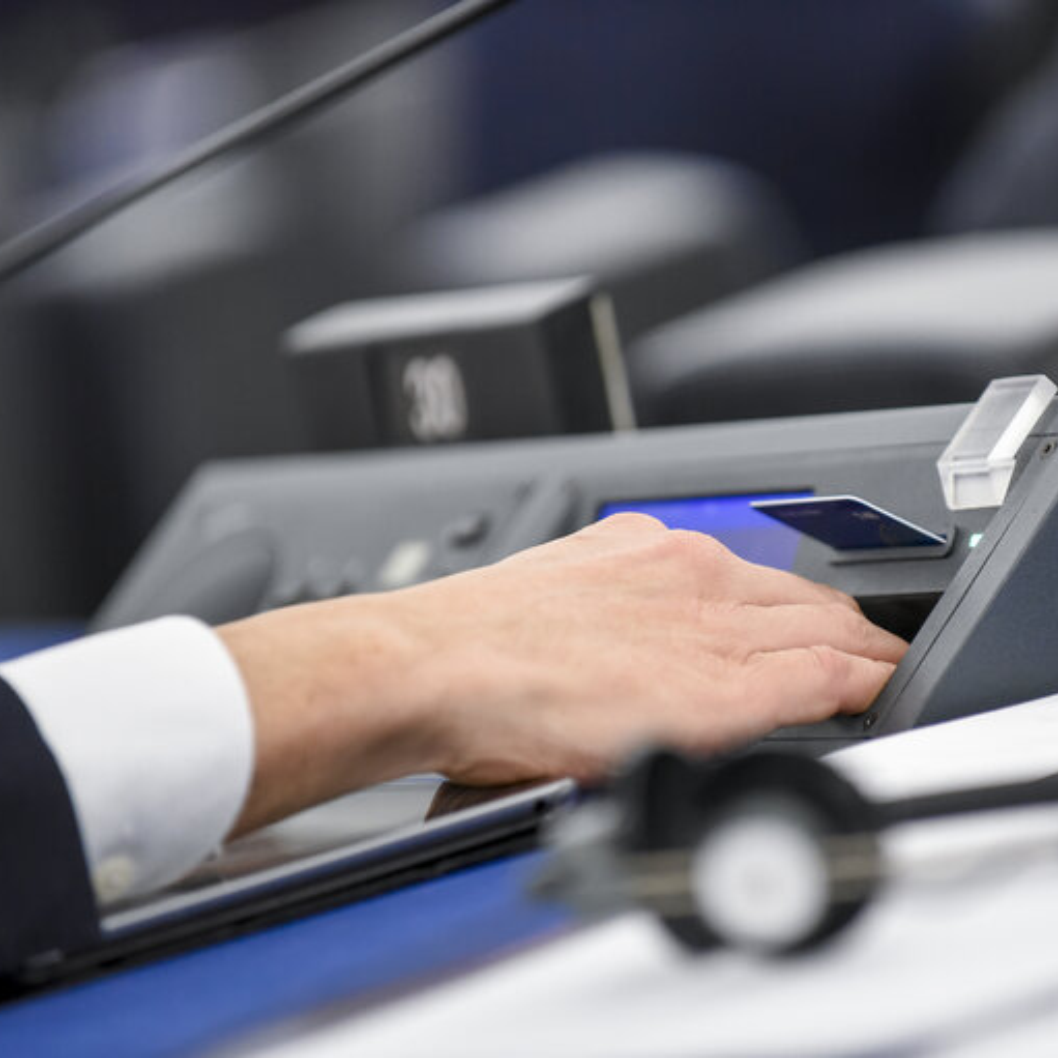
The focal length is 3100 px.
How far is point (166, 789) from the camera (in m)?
0.872
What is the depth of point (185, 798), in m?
0.874
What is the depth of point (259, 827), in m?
0.901
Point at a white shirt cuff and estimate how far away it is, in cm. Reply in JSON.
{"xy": [143, 746], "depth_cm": 88.0}
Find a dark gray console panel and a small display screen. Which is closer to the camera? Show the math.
Dark gray console panel: at (967, 609), depth ≈ 93.0 cm
Small display screen: at (725, 524), depth ≈ 105.3 cm
Depths: 93.0 < 105.3
Answer: dark gray console panel
